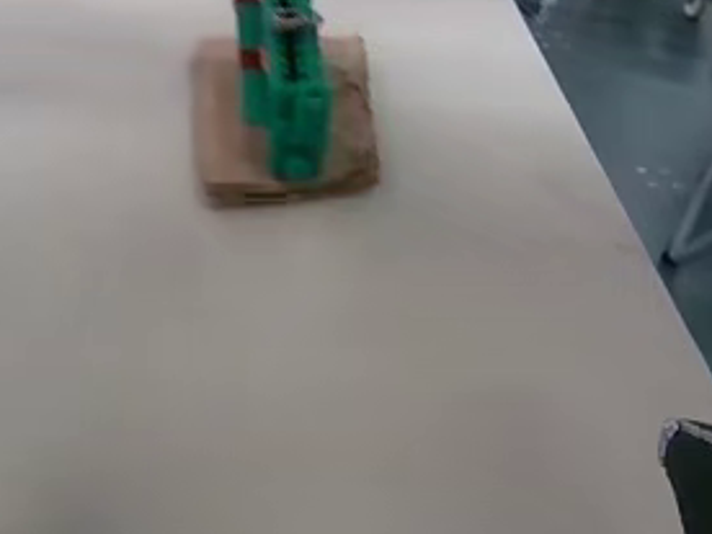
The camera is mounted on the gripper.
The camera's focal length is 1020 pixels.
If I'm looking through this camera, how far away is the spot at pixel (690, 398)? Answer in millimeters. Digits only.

137

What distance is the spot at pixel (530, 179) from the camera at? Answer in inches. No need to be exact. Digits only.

7

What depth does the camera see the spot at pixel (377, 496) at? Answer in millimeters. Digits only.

115

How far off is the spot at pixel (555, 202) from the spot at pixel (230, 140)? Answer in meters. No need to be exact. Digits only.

0.05

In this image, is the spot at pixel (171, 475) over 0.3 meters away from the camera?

nope

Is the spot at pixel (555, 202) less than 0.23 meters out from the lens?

yep

